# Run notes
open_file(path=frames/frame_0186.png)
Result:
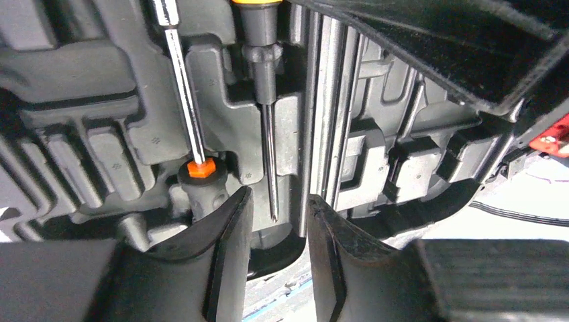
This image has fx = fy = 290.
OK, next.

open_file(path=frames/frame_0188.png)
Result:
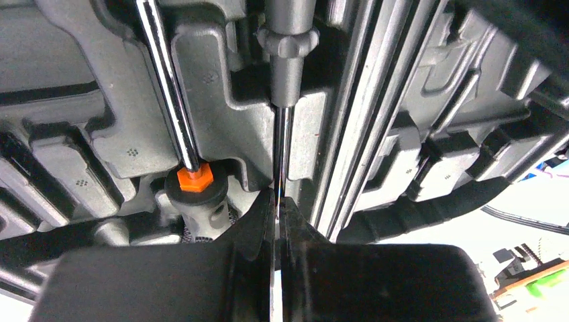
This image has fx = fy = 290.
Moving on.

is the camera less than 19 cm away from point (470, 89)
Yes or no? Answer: yes
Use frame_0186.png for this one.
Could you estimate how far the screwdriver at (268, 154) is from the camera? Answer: 15.2 cm
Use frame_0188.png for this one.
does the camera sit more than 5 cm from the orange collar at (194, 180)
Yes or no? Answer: yes
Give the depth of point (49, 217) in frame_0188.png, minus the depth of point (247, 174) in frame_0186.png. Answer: -5.7 cm
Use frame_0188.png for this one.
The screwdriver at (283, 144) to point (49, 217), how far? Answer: 8.4 cm
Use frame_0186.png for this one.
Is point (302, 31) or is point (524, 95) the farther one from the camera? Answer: point (302, 31)
